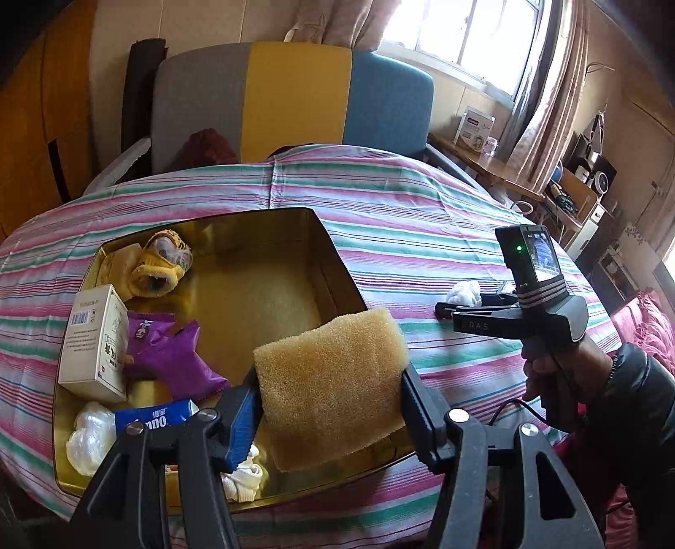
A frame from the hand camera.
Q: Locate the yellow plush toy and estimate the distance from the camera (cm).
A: (x=158, y=270), 20.5 cm
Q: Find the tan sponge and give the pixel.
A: (x=333, y=389)
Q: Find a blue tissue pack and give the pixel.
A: (x=154, y=416)
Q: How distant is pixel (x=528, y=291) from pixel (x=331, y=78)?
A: approximately 96.0 cm
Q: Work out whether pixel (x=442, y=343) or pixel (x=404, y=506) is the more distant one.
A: pixel (x=442, y=343)
